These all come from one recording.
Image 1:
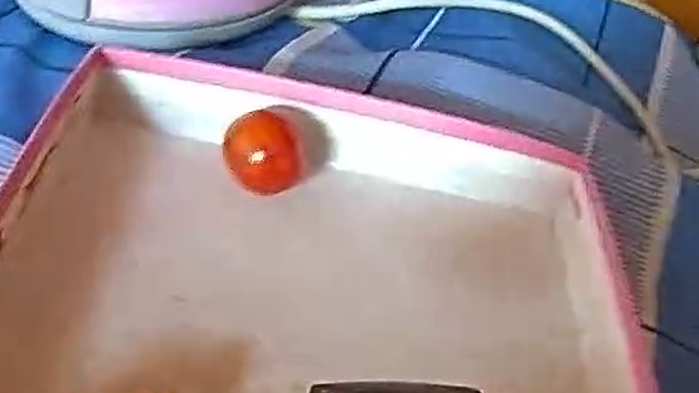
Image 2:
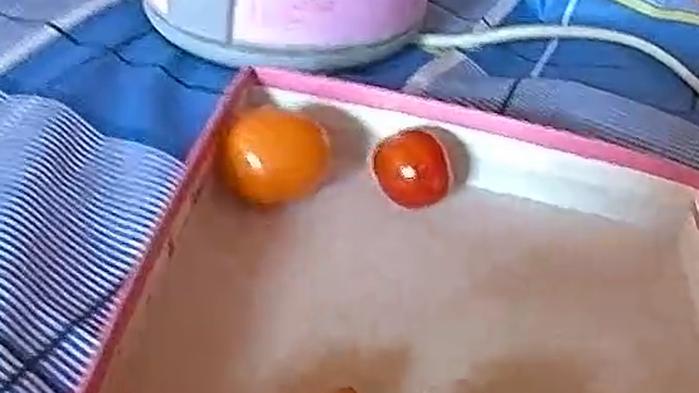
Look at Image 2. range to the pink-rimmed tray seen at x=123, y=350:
7.3 in
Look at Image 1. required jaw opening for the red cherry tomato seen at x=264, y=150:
1.1 in
